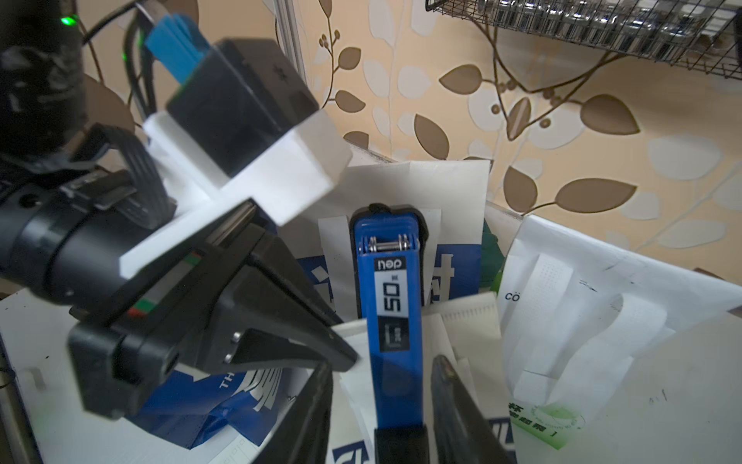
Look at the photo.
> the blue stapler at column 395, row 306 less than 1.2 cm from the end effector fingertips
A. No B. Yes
A.
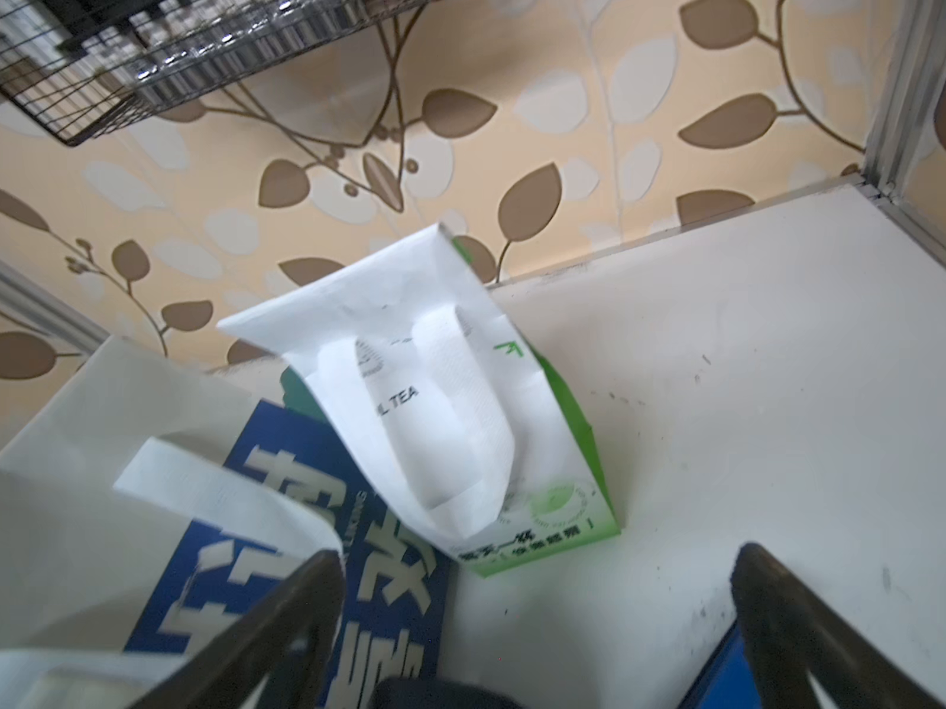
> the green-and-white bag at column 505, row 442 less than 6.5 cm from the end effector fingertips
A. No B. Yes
A.
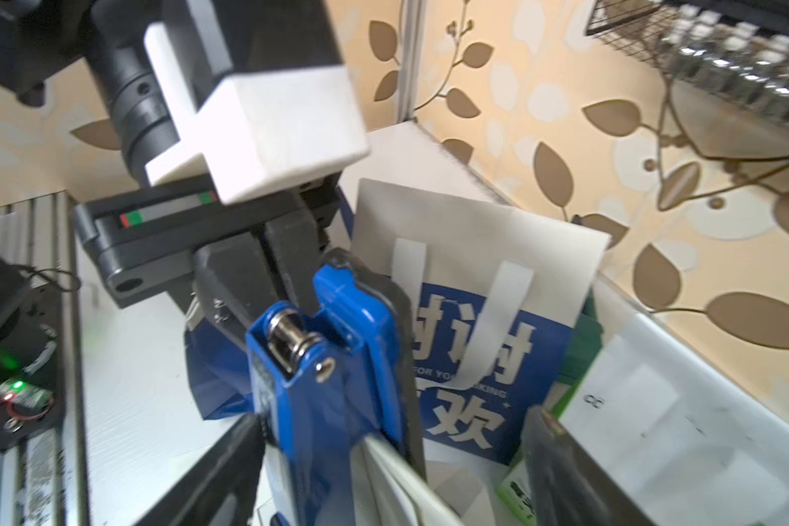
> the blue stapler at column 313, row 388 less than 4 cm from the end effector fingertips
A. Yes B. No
A.
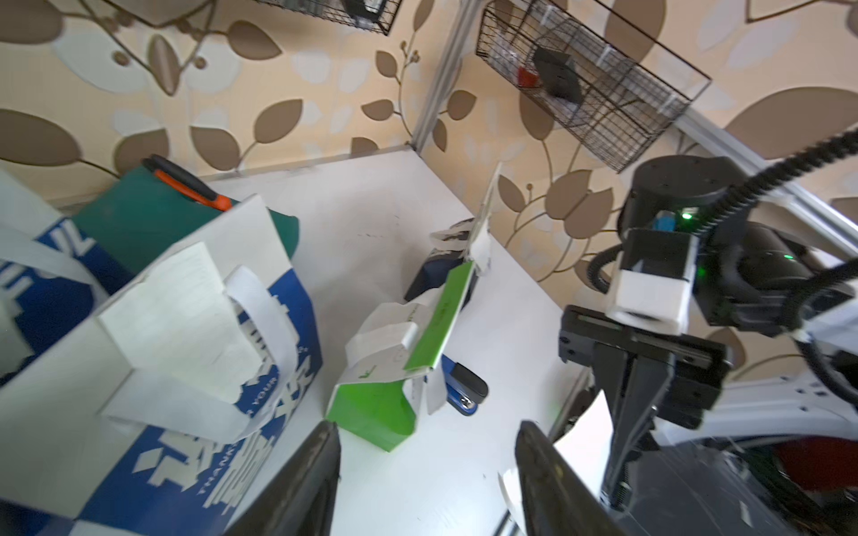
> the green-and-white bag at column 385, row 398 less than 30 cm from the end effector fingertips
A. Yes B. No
A.
